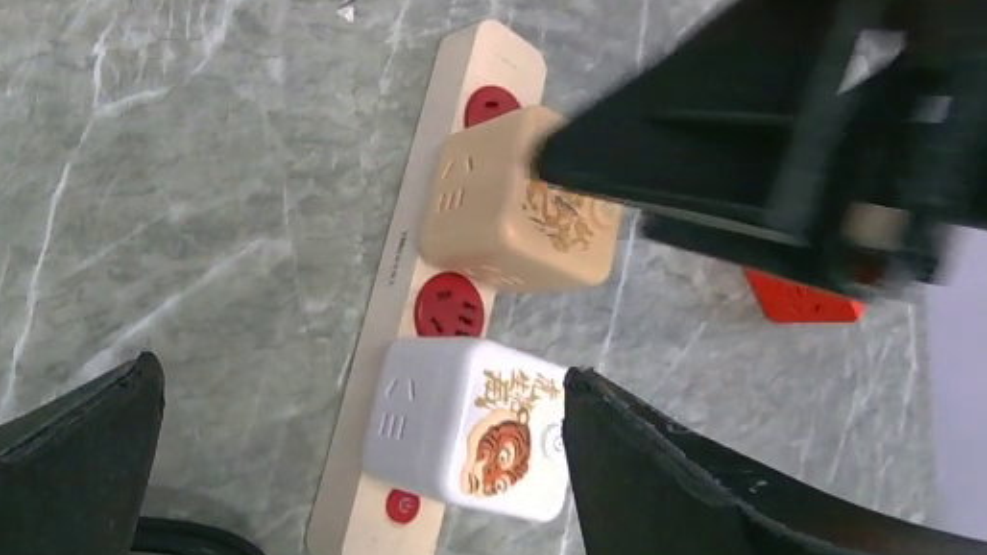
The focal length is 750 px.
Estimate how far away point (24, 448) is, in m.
0.097
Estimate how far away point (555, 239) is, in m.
0.273
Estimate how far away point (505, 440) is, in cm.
25.4
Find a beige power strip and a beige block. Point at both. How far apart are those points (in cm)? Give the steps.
Beige power strip: at (375, 530), depth ≈ 29.7 cm
Beige block: at (505, 229), depth ≈ 26.3 cm
Offset across the image ≈ 12.5 cm
Depth offset = 29.7 - 26.3 = 3.4 cm
Total distance = √(offset across the image² + depth offset²) = √(12.5² + 3.4²) = 13.0 cm
